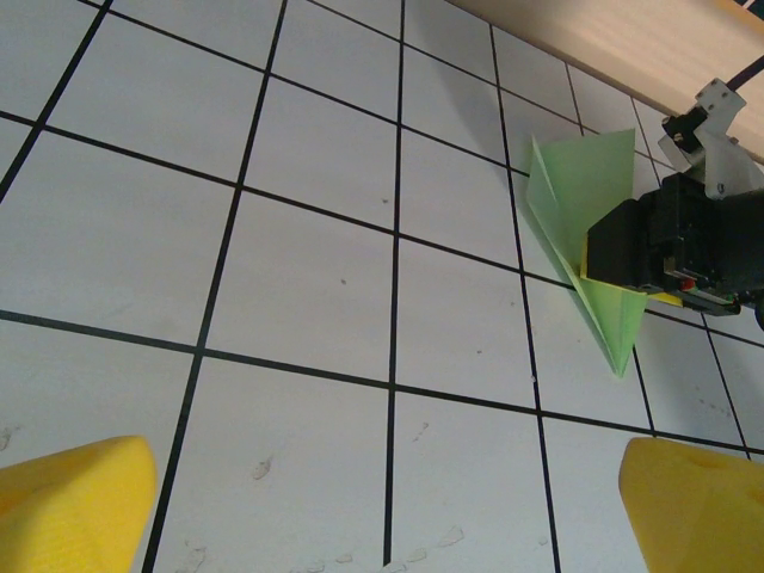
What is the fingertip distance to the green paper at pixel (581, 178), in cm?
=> 35.4
